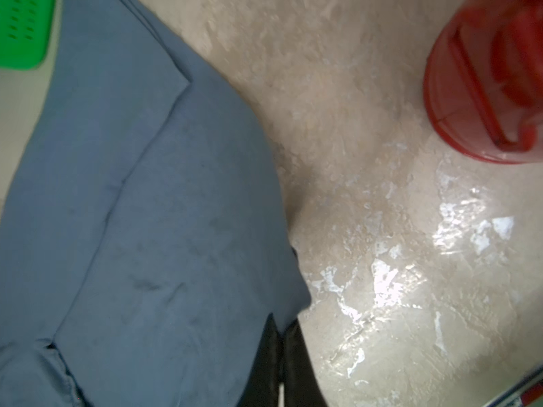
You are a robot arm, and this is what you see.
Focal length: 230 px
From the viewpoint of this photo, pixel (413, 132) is 14.0 centimetres away.
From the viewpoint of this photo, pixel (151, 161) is 21.4 centimetres away.
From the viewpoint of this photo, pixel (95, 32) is 22.1 centimetres away.
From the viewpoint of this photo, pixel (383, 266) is 15.7 centimetres away.
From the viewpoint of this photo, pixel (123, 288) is 25.0 centimetres away.
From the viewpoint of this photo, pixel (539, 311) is 12.9 centimetres away.
